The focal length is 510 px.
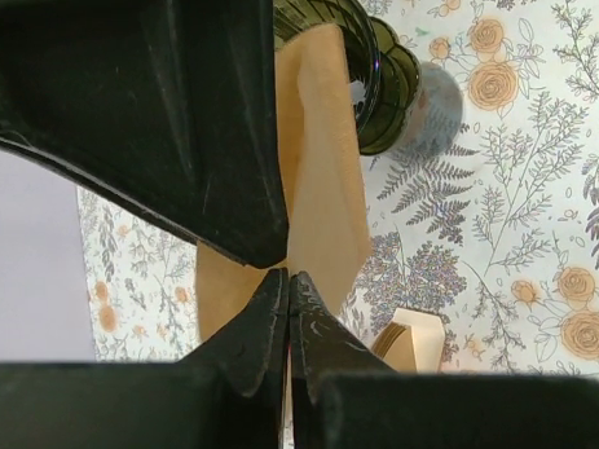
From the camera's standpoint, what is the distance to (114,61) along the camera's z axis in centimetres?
10.9

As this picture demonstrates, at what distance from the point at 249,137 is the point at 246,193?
15 millimetres

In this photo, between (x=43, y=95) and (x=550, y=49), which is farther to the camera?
(x=550, y=49)

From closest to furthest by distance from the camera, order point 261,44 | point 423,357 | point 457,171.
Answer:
point 261,44 < point 457,171 < point 423,357

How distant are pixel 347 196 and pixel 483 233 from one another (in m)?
0.310

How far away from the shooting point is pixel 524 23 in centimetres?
40.1

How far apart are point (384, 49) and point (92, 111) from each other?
0.235m

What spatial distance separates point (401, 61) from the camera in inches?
12.10

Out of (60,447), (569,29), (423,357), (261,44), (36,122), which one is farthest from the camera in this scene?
(423,357)

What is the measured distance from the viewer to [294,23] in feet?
0.996

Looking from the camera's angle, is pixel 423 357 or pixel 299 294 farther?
pixel 423 357

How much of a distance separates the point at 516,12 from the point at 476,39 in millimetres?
36

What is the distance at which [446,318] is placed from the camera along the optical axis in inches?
18.08

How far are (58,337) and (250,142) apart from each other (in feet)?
2.257

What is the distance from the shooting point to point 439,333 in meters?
0.462

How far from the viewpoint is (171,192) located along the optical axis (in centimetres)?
12.2

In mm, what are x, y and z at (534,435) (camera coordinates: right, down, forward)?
(15, 13, 32)

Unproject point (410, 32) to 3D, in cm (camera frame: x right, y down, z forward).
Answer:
(10.0, -17.2, 45.0)

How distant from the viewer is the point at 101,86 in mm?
108

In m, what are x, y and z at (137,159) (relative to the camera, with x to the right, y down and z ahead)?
(-0.037, -0.015, 0.116)

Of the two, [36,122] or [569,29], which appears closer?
[36,122]

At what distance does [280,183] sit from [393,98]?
19.1 cm

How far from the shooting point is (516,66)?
1.335 ft
